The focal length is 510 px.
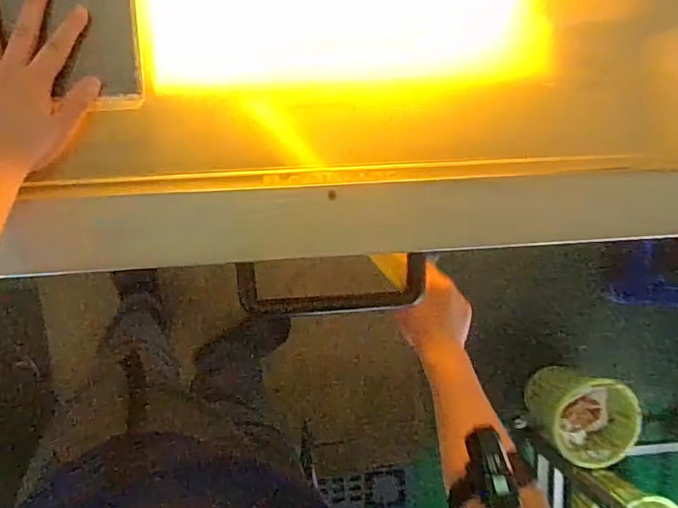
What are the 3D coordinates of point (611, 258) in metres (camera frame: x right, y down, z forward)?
(0.912, 0.015, 1.796)

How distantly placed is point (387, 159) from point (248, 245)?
1.090 ft

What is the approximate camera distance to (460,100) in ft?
2.955

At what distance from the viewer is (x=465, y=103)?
2.954 ft

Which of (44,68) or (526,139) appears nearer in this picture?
(44,68)

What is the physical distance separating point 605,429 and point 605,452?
2.92 inches

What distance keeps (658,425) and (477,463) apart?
190.1cm

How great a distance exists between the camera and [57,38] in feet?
1.488

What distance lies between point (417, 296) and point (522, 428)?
4.840ft

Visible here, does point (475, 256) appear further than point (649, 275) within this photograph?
Yes

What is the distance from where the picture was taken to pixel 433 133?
95.6cm

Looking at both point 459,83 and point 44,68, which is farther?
point 459,83

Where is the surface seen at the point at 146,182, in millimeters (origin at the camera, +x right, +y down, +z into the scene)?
(-200, -74, 518)

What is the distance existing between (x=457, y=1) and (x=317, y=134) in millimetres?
336

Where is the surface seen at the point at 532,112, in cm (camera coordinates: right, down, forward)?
(31.4, -23.2, 85.9)

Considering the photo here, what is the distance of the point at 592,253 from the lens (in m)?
1.882

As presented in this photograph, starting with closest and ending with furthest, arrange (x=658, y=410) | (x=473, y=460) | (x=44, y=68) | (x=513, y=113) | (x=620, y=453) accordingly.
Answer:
(x=44, y=68) → (x=473, y=460) → (x=513, y=113) → (x=620, y=453) → (x=658, y=410)

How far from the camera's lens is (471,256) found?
2.179m

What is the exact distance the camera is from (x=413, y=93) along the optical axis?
92.6cm

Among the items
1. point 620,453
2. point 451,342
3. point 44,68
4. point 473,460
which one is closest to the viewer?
point 44,68

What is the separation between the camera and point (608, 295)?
1.880 meters

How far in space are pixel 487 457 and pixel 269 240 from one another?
1.754ft

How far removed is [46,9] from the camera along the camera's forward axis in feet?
1.508
